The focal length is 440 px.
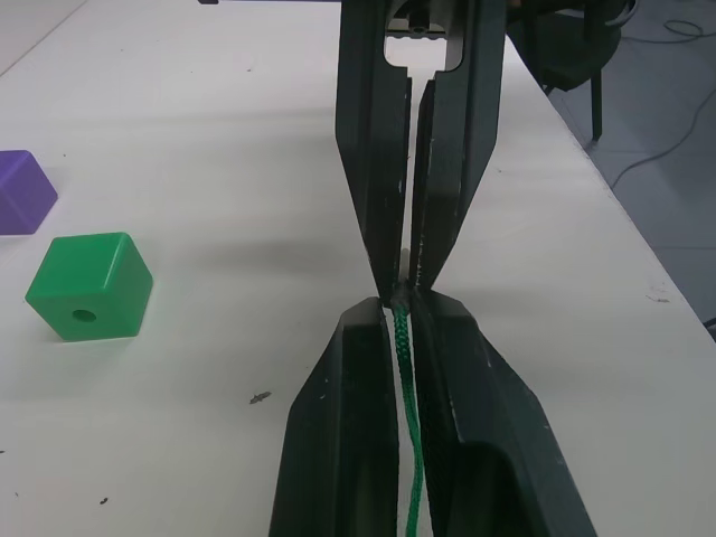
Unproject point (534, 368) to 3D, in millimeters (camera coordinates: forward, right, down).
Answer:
(152, 61, 35)

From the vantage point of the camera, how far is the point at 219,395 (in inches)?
5.85

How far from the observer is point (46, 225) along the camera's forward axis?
21.3 cm

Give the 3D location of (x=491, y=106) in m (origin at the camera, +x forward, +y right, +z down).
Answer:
(0.089, 0.027, -0.033)

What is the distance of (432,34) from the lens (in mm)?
100

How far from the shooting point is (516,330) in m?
0.16

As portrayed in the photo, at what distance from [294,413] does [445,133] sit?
2.36 inches

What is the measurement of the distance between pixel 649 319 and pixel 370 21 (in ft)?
0.50

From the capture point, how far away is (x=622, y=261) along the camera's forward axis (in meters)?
0.19

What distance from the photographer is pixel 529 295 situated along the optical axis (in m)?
0.17

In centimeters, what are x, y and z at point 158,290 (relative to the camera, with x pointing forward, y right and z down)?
(18.2, -8.3, 0.9)

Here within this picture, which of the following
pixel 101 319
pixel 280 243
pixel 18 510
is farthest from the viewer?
pixel 280 243

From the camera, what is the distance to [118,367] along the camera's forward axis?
0.16 metres

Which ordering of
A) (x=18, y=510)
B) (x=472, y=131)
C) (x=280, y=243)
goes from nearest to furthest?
(x=472, y=131) → (x=18, y=510) → (x=280, y=243)

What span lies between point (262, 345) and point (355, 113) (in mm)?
100

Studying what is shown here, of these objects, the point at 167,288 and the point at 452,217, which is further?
the point at 167,288

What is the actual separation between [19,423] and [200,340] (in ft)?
0.20

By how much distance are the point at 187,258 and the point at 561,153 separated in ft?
0.67

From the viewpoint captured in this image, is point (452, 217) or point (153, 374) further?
point (153, 374)

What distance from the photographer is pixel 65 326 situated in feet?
0.52

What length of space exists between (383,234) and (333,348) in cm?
2.6

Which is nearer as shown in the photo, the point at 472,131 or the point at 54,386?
the point at 472,131

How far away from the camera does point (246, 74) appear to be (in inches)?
12.31
